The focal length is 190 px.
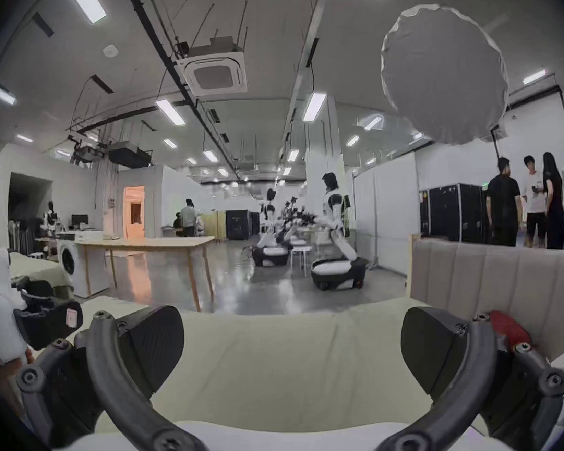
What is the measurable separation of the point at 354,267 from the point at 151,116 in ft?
28.02

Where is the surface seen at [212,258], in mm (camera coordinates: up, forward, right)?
(-872, 4911, -1842)

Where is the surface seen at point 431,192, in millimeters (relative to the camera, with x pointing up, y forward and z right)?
(678, 3346, 3241)

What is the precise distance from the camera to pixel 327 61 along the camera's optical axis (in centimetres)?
389.7

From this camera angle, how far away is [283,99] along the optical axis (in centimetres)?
583.5

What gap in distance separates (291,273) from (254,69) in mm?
5421

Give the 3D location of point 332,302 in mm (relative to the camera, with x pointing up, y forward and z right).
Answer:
(-874, 2051, 556)

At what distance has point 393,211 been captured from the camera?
2.62 m

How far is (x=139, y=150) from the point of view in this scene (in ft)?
17.56

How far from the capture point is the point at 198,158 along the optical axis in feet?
26.40

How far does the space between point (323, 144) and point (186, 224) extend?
5.03m

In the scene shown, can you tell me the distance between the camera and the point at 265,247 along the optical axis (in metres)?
3.86

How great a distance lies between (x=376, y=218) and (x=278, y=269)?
2.02 meters

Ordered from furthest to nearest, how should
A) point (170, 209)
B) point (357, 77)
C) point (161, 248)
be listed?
point (170, 209) → point (357, 77) → point (161, 248)

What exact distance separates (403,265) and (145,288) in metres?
3.93

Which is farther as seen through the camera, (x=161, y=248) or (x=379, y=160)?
(x=379, y=160)

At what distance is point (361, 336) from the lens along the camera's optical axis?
0.66 m

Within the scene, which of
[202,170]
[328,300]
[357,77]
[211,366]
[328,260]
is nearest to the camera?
[211,366]

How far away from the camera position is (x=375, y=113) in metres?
6.32

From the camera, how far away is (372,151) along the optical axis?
333.69 inches

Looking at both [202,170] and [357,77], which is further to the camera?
[202,170]

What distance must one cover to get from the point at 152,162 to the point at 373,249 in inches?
311.53

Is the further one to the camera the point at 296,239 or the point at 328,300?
the point at 296,239
